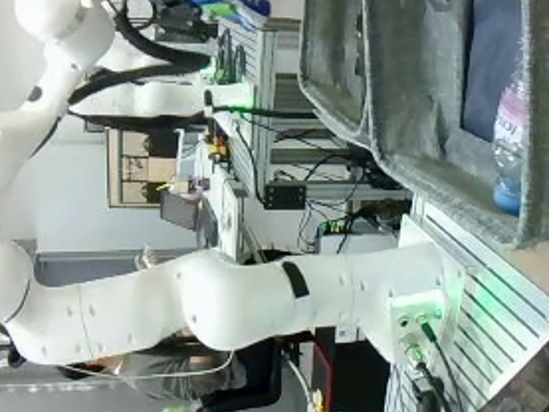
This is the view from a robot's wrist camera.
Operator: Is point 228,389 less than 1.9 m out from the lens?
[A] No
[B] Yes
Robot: A
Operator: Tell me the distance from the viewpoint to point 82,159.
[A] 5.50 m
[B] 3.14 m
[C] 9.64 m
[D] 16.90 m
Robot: A
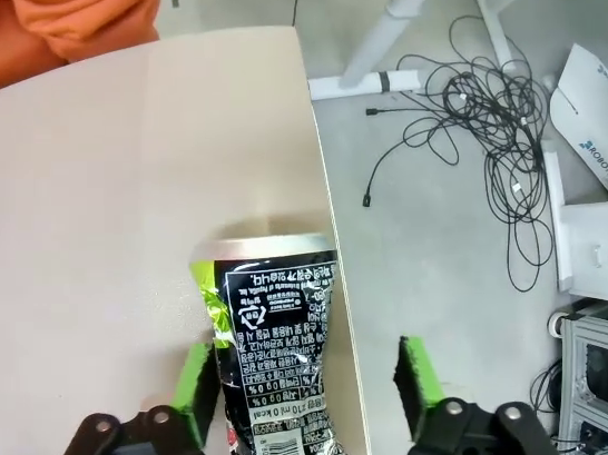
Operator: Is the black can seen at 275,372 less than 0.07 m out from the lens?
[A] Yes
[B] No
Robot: B
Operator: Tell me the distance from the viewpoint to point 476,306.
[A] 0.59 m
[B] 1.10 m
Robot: B
